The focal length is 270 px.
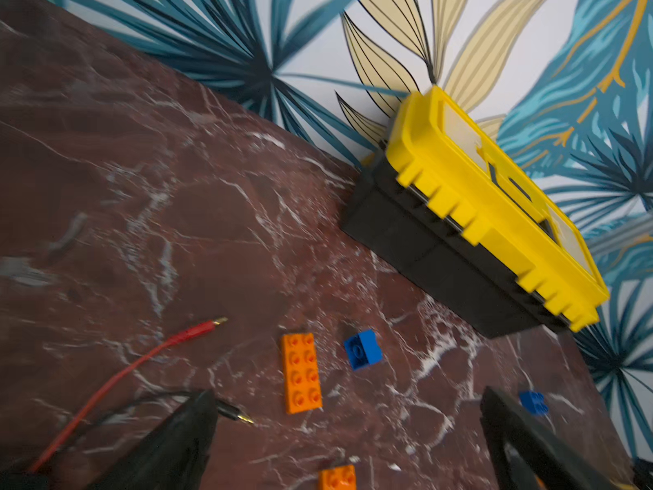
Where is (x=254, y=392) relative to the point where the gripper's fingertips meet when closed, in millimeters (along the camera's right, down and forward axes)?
(-69, 70, 149)

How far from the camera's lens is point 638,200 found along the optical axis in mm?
584

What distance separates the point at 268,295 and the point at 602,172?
0.705 metres

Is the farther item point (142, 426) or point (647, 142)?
point (647, 142)

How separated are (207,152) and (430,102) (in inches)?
10.58

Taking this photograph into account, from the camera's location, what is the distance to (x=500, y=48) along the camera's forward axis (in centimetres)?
36.6

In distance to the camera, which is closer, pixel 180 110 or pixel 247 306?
pixel 247 306

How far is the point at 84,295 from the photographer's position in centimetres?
22.0

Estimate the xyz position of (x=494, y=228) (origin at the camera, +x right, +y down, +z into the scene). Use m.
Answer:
(0.192, -0.017, 0.297)

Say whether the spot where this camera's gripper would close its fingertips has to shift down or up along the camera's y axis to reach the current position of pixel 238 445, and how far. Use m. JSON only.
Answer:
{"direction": "down", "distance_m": 0.097}

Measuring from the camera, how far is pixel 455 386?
0.367 metres

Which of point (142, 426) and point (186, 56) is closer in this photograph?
point (142, 426)

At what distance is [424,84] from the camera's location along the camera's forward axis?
1.327 ft

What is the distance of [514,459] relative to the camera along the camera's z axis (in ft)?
0.252

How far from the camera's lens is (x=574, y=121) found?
0.444 m

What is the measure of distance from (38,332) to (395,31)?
0.456 metres

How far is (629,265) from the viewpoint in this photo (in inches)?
24.96

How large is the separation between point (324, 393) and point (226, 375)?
9.6cm

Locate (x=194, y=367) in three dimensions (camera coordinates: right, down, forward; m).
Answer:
(-0.106, 0.093, 0.232)

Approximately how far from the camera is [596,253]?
688 millimetres

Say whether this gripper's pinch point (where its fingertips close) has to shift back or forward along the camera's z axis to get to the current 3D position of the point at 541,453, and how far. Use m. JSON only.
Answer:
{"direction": "back", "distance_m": 0.032}

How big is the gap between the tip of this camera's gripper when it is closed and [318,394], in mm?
181

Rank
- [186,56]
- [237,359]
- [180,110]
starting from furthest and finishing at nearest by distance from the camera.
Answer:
[186,56], [180,110], [237,359]

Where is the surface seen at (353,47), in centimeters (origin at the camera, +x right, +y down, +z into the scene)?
(3.8, -25.3, 37.1)

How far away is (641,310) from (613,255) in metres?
0.140

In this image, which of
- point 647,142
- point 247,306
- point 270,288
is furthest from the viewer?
point 647,142

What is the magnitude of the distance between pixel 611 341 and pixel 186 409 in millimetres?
944
